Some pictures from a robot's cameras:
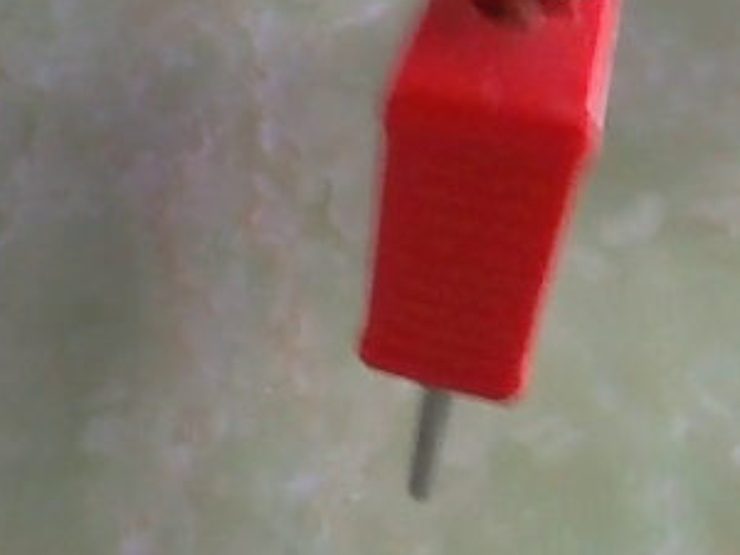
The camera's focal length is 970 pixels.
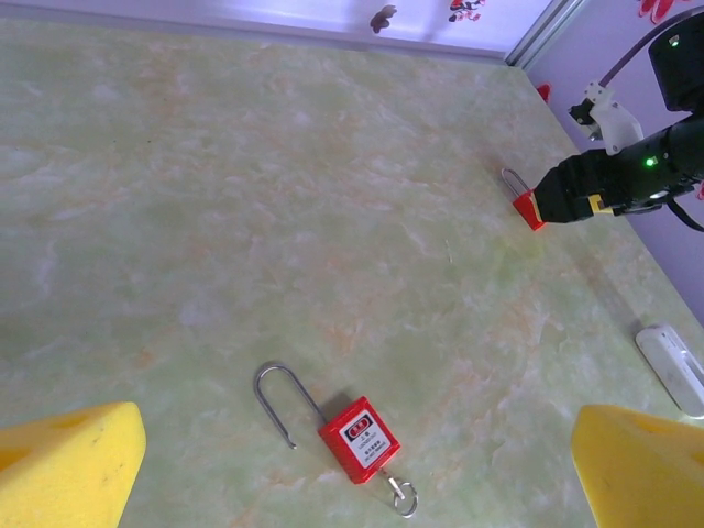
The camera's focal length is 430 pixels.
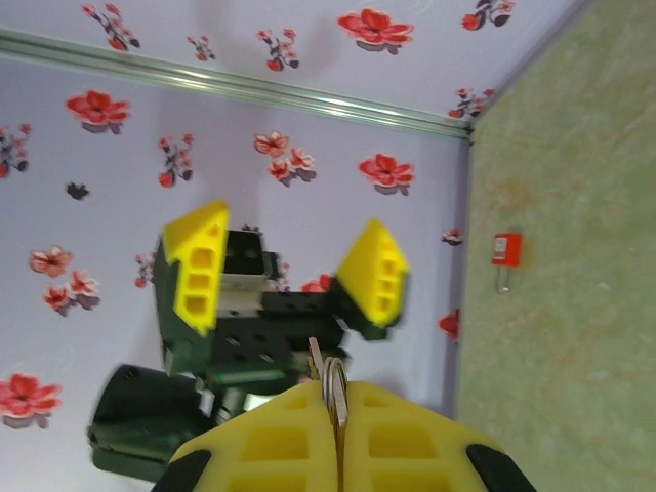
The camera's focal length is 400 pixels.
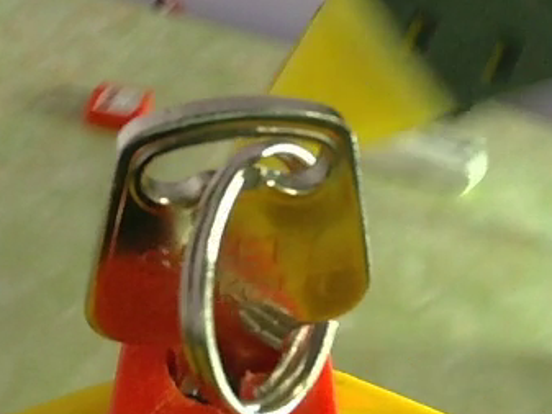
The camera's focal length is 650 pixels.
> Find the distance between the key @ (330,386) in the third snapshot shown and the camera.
~85 mm
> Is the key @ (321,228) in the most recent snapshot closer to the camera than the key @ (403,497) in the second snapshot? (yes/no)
yes
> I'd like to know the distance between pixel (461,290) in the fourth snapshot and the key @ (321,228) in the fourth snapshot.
~405 mm
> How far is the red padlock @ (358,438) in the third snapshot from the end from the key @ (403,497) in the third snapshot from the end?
~61 mm
